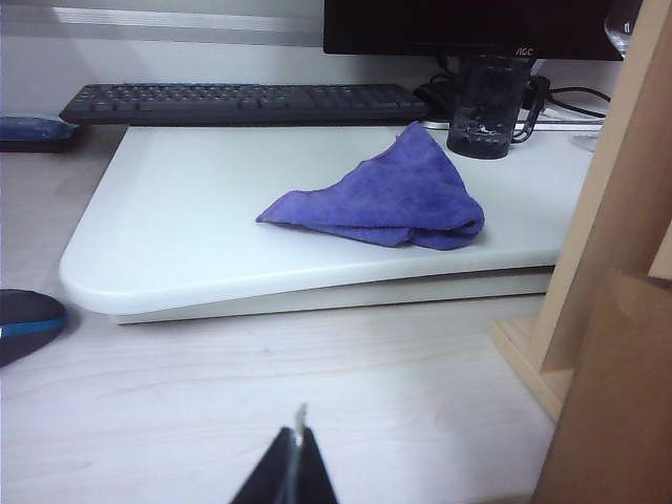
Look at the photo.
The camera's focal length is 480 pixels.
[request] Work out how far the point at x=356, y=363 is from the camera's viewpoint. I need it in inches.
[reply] 13.1in
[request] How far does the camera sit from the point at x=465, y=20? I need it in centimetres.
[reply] 62.1cm
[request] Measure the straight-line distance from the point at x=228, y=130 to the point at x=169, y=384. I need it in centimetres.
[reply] 34.6cm
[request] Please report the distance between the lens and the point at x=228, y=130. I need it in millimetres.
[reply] 565mm
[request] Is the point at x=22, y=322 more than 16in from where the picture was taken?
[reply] no
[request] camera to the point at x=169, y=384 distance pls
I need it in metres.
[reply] 0.309m
